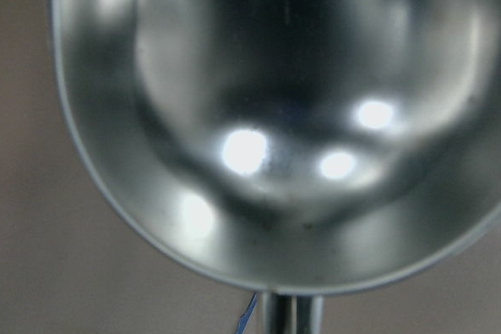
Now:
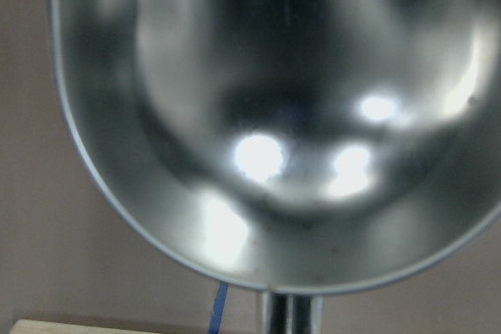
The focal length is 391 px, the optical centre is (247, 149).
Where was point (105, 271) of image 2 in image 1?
[135, 312]
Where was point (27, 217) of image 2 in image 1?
[75, 258]
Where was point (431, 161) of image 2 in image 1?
moved
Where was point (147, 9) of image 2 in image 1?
moved
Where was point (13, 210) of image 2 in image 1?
[64, 250]
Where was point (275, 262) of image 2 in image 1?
moved
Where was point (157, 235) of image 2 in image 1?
moved
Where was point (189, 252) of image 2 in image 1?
moved
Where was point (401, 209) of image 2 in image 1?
moved
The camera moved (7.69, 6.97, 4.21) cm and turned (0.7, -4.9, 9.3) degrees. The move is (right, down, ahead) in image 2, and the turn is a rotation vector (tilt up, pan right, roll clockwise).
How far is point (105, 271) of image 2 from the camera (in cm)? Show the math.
Match in image 1: (135, 312)
Lens distortion: small
Without the rotation = (135, 312) rotated by (-0.7, 4.9, -9.3) degrees = (197, 328)
Parallax in x = 197 − 105 = 92 px
Pixels from centre = 197 − 247 = -50 px
Depth = (focal length × move right − pixels from centre × move ahead) ÷ parallax = (391 × 7.69 − (-50) × 4.21) ÷ 92 = (3006.79 − (-210.5)) ÷ 92 = 3217.29 ÷ 92 = 35.0 cm
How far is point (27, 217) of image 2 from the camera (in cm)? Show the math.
Match in image 1: (75, 258)
Lens distortion: small
Without the rotation = (75, 258) rotated by (-0.7, 4.9, -9.3) degrees = (132, 283)
Parallax in x = 132 − 27 = 105 px
Pixels from centre = 132 − 247 = -115 px
Depth = (focal length × move right − pixels from centre × move ahead) ÷ parallax = (391 × 7.69 − (-115) × 4.21) ÷ 105 = (3006.79 − (-484.15)) ÷ 105 = 3490.94 ÷ 105 = 33.2 cm
